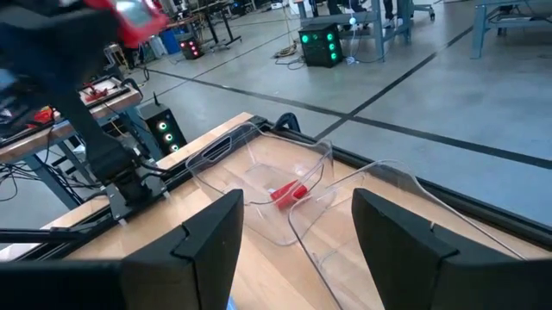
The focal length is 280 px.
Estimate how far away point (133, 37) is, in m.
0.197
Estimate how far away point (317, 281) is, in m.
0.383
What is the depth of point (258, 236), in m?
0.480
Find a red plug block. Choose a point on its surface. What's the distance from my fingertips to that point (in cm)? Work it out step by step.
Where the fingertips would meet: pixel (302, 200), depth ≈ 10.9 cm
Red plug block: pixel (285, 198), depth ≈ 51.6 cm
Ahead = object depth - fingertip depth = 51.6 - 10.9 = 40.7 cm
Right of the fingertips ≈ 0.8 cm
Down from the fingertips ≈ 6.5 cm
Straight-line distance = √(ahead² + right² + down²) = √(40.7² + 0.8² + 6.5²) = 41.2 cm
